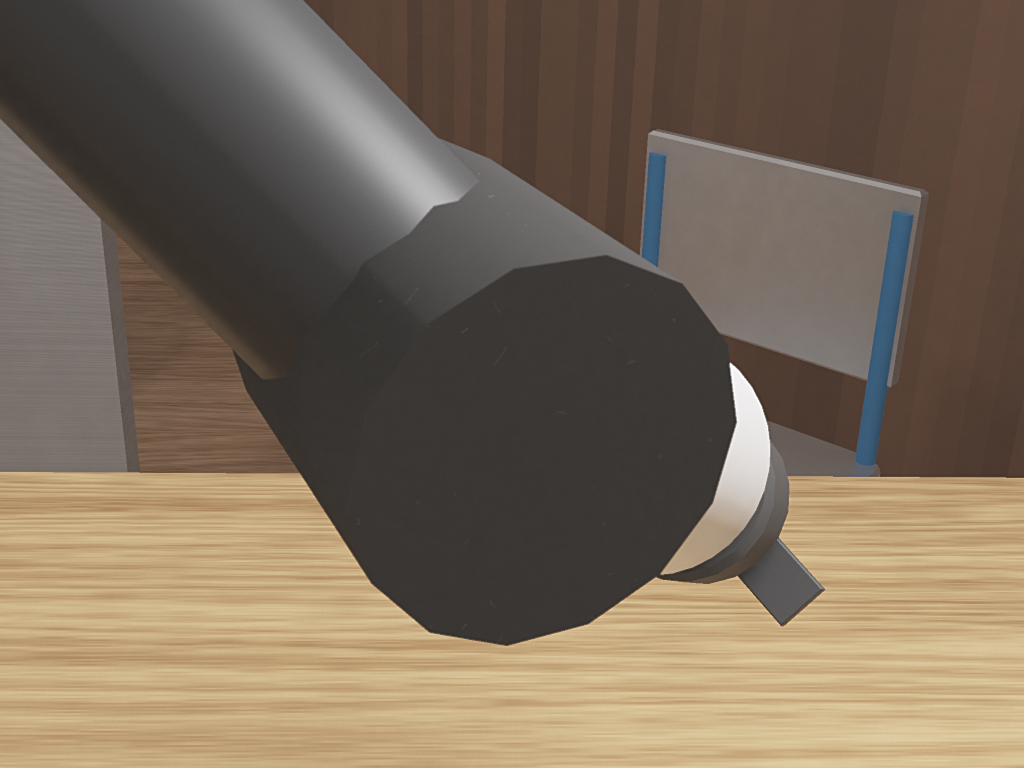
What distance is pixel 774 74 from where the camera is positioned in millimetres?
2656

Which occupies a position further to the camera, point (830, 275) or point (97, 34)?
point (830, 275)

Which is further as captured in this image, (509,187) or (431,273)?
(509,187)

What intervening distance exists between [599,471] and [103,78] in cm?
11.2

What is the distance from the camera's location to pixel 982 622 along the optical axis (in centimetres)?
78.5

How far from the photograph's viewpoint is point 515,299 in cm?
22.4

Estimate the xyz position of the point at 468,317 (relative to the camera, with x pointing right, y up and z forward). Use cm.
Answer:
(-0.7, 1.1, 22.1)

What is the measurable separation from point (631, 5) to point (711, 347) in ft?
8.860

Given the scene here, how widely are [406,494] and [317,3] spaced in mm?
3384

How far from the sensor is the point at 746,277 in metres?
1.922

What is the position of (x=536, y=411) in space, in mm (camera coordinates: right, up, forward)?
(4, -5, 234)

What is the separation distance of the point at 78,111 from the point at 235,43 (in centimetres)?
3.1

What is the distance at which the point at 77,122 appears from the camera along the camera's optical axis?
24.5cm

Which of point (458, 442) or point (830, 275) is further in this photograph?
point (830, 275)

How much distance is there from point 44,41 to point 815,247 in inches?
65.83

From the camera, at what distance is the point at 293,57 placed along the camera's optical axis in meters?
0.247

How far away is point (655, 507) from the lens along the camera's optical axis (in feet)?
0.837

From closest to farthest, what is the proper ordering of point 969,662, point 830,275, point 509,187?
point 509,187, point 969,662, point 830,275

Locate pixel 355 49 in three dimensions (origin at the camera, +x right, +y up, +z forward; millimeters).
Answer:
(-390, 835, 3397)

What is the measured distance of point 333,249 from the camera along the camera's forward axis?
0.243 meters

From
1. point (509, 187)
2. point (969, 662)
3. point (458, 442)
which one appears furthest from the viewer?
point (969, 662)

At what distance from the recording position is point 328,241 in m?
0.243

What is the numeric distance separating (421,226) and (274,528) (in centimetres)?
63.9
